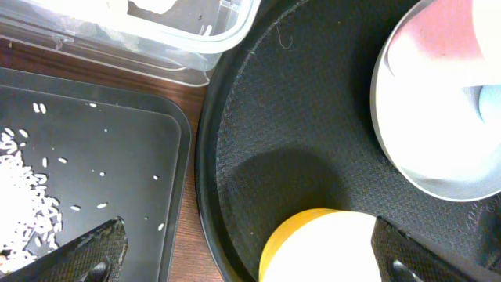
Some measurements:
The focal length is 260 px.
Query: Which direction and how far sideways to align the fingertips with the shallow black tray located at <138, 151> (cm)? No need to be exact.
Result: left 9 cm
Query: Approach-axis distance from fingertips to the shallow black tray located at <138, 151>, please. Measure in cm. No need to be exact.
Result: 10 cm
